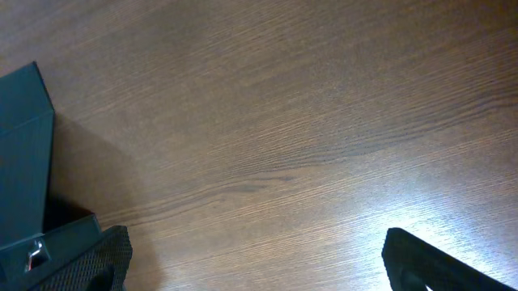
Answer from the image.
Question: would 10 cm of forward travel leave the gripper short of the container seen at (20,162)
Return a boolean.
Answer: true

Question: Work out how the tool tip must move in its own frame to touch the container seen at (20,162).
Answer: left: 33.8 cm, down: 10.5 cm, forward: 25.3 cm

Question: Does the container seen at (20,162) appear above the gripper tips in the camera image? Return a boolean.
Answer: true

